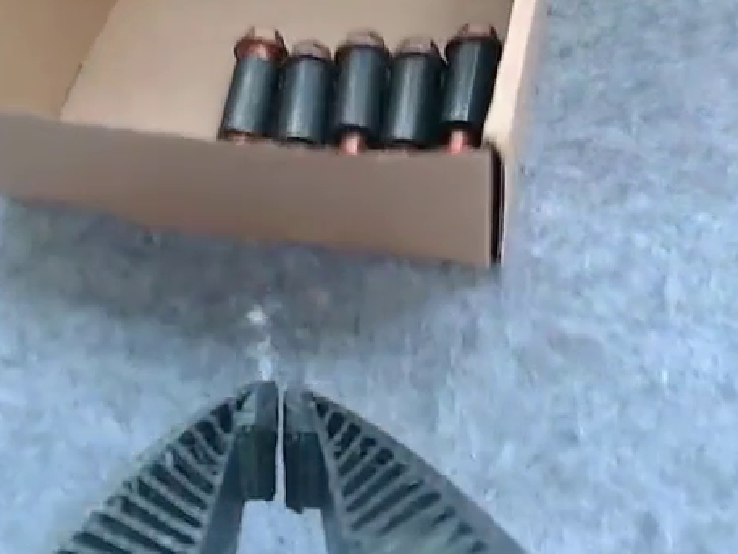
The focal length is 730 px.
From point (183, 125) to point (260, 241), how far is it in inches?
2.54

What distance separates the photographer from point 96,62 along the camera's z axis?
30.0 cm

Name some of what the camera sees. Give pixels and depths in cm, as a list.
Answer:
- box (44, 2): 26.9 cm

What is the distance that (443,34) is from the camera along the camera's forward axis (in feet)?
0.92

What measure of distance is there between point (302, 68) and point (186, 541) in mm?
191

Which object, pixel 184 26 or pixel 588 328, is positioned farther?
pixel 184 26

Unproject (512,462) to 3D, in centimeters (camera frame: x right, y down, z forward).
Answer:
(4.0, 5.2, 20.5)

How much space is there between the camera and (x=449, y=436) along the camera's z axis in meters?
0.21

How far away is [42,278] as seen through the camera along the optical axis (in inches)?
10.48

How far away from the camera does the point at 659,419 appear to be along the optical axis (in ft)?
0.67

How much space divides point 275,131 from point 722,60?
6.26 inches

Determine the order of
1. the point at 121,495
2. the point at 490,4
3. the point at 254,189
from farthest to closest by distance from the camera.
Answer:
the point at 490,4, the point at 254,189, the point at 121,495

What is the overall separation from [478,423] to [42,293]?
0.529 feet

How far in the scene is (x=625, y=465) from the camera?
7.85 inches

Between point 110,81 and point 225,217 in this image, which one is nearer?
point 225,217

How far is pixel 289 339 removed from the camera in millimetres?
236

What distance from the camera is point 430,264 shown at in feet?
0.78

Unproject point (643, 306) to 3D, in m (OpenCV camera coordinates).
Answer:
(0.083, 0.009, 0.219)
